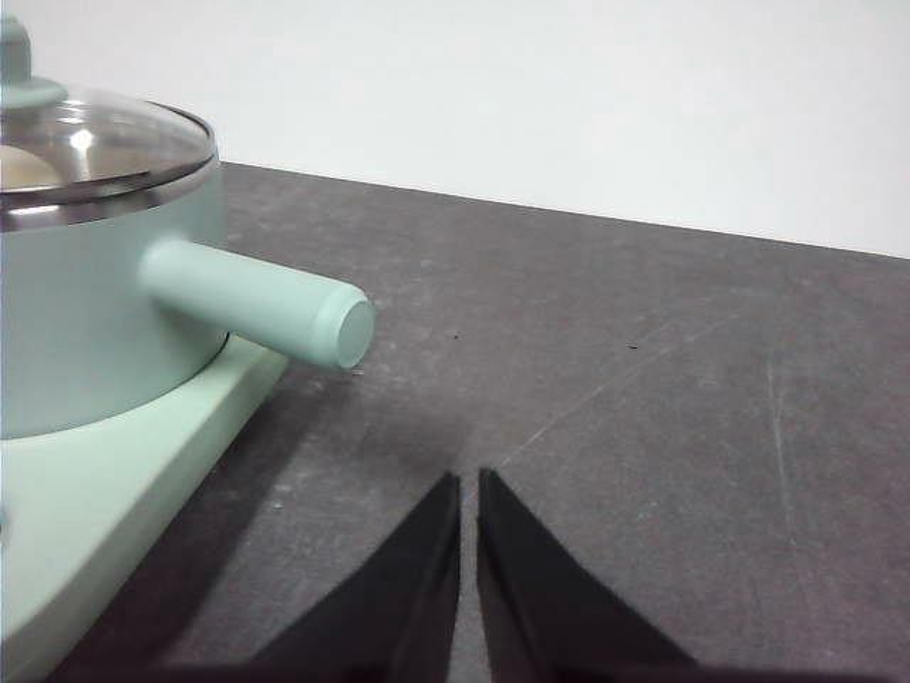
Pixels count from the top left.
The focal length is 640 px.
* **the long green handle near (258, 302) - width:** 29 millimeters.
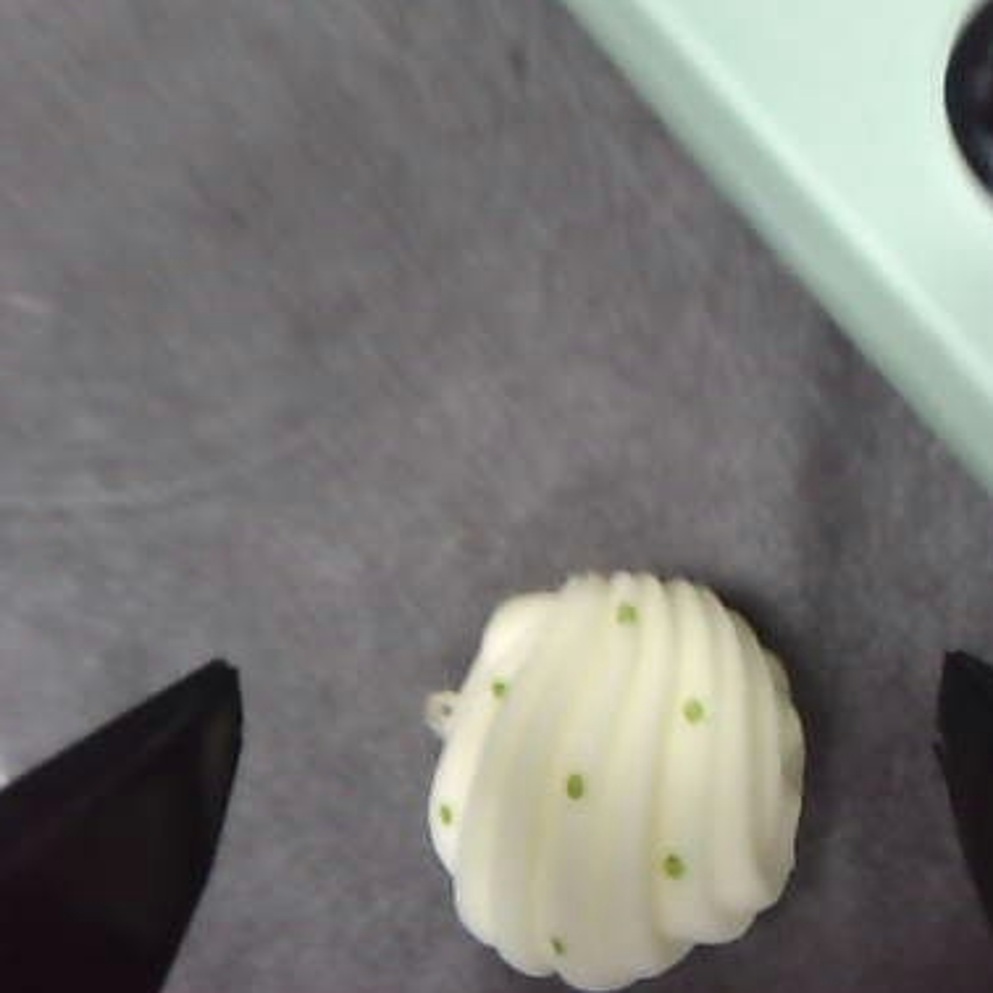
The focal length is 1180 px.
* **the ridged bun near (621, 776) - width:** 53 millimeters.
